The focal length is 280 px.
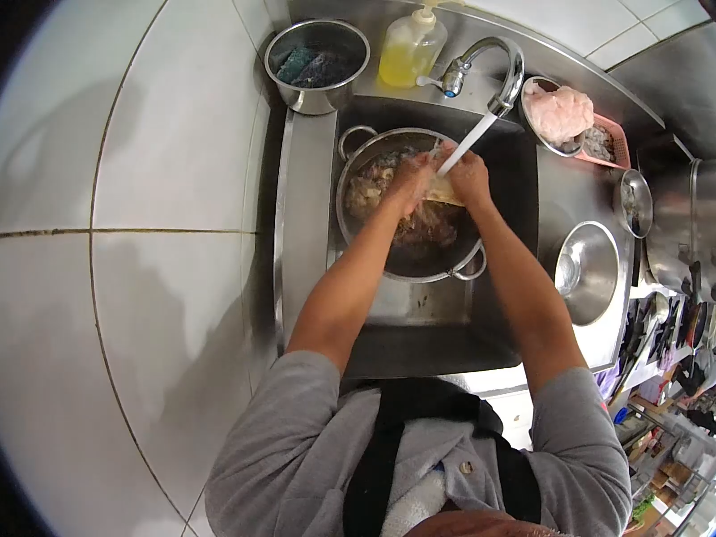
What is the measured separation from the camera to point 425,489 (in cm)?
14.5

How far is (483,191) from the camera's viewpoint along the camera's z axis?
0.389 meters

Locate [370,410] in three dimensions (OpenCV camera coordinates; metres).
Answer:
(0.011, 0.152, 0.267)

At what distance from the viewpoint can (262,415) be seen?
8.30 inches

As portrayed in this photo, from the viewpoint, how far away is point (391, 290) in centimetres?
77.8

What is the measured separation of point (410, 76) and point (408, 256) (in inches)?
16.72

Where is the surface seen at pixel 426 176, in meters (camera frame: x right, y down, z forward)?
(0.110, -0.152, 0.421)

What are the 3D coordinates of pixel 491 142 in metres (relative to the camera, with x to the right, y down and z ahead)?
(0.352, -0.344, 0.618)

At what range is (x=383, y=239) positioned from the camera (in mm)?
405

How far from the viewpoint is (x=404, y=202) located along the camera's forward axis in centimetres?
42.1

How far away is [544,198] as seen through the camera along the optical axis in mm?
460

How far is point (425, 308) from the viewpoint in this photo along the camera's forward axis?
77.5 centimetres

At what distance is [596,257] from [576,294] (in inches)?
4.26

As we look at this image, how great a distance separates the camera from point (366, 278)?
0.384 meters
